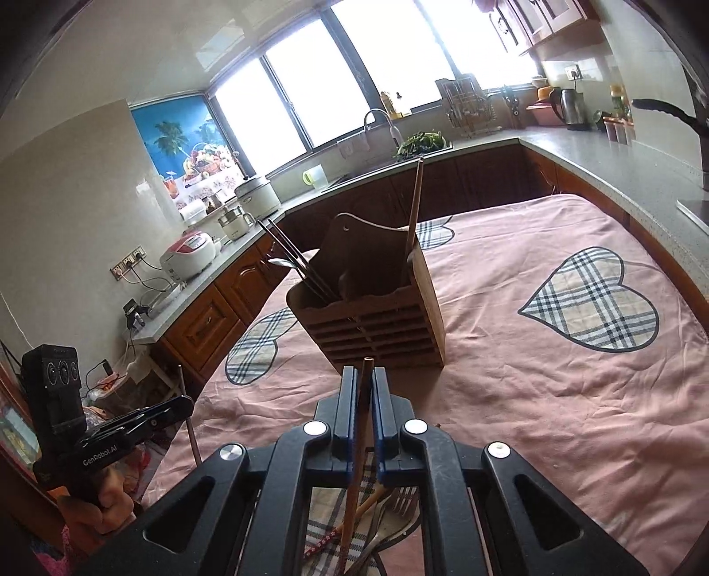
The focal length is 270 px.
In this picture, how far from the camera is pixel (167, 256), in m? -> Estimated at 1.193 meters.
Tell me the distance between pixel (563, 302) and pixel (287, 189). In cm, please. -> I get 230.0 centimeters.
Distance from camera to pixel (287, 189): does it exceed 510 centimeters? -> No.
